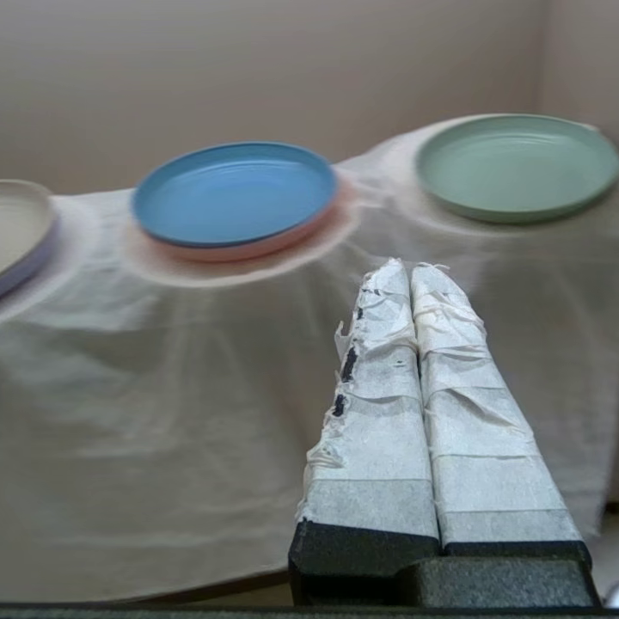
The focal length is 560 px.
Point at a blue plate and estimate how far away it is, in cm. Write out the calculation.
Position in the image: (236, 192)
Endpoints: (134, 214), (334, 174)
Size in pixels = sqrt((334 - 134)^2 + (214 - 174)^2) = 204 px
Actual size: about 19.3 cm
Depth = focal length * actual size / size in pixels = 560 * 19.3 / 204 = 53.0 cm
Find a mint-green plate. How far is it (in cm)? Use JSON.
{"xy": [516, 168], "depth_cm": 57.3}
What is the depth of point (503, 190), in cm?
54.5
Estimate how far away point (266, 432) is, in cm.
48.1
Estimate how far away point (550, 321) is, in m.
0.505
